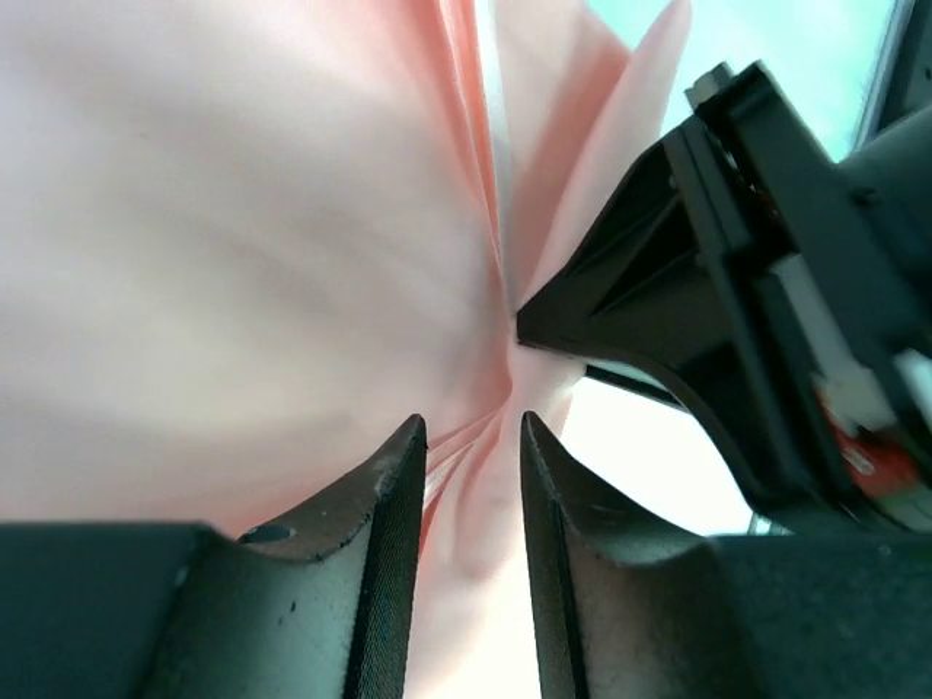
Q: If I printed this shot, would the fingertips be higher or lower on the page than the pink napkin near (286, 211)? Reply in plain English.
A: In the shot, the fingertips appear lower than the pink napkin near (286, 211).
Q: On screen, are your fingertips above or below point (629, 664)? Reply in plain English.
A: The fingertips appear above point (629, 664) in the photo.
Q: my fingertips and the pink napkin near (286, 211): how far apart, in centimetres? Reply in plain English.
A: Measured from the fingertips, the pink napkin near (286, 211) is 8.0 cm away.
